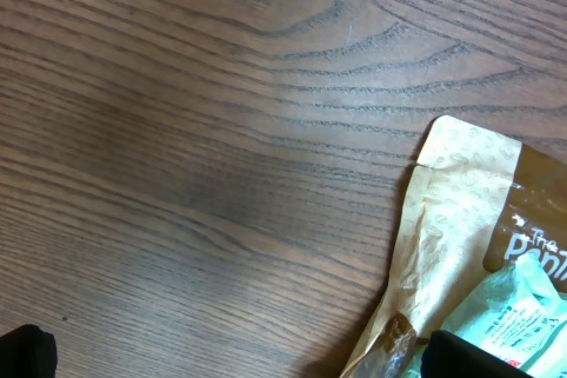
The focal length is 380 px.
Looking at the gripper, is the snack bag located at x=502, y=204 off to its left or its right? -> right
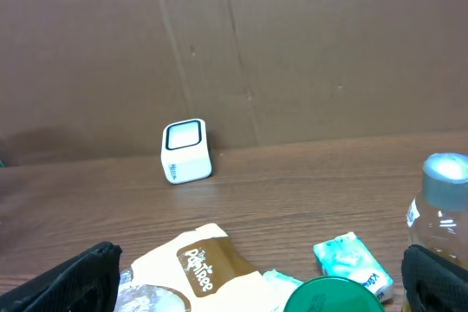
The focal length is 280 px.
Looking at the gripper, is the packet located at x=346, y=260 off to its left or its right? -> right
